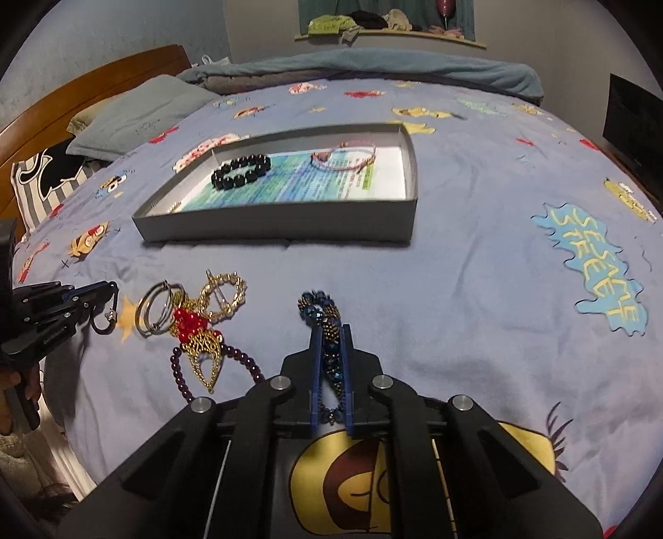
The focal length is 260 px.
Input: Does the surface at (483, 278) fall at a range of less than 0.3 m from the camera? Format: JSON
Output: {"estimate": true}
Input: Distance of the surface at (390, 144) from the lens? In m, please. Format: JSON
Output: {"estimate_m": 0.291}
Input: Which is closest to the camera between the surface at (376, 193) and the surface at (201, 112)? Format: JSON
Output: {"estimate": "surface at (376, 193)"}
Input: From the camera's point of view, is the surface at (340, 272) more than 0.1 m away? Format: JSON
Output: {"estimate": true}
Input: Determine whether the surface at (519, 129) is located at a distance greater than 0.27 m from the camera. Format: JSON
Output: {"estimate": true}
